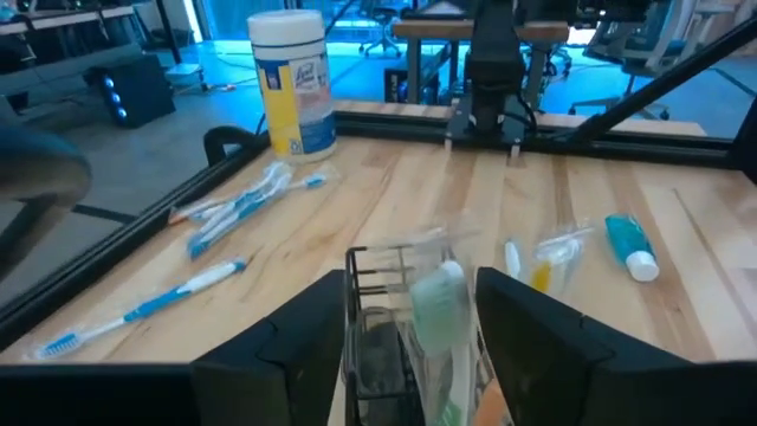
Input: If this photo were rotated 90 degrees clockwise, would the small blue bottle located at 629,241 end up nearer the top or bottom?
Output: Bottom
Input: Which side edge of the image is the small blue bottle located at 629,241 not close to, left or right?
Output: Left
